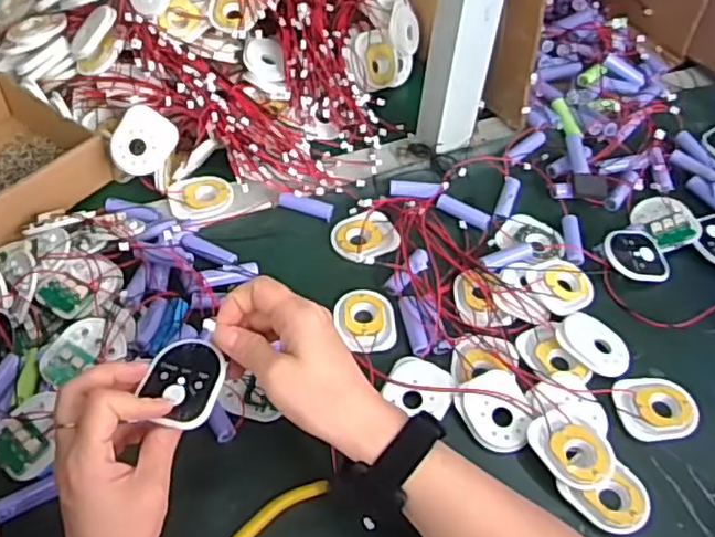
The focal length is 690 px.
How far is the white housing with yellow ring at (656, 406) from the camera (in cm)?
52.1
